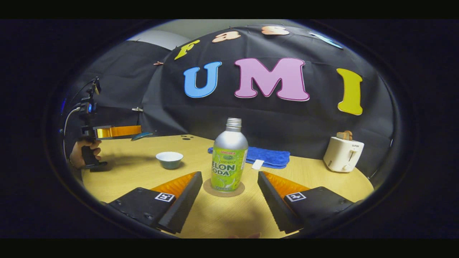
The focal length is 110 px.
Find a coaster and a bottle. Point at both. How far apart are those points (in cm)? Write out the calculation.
Coaster: at (211, 191), depth ~ 20.5 cm
Bottle: at (230, 143), depth ~ 18.6 cm
Gap in the image plane ~ 12.6 cm
Depth gap = 20.5 - 18.6 = 1.9 cm
Total distance = sqrt(gap in the image plane**2 + depth gap**2) = sqrt(12.6**2 + 1.9**2) = 12.7 cm
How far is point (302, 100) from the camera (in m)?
0.38
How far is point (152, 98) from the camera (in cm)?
70.9
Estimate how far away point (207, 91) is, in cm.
59.7
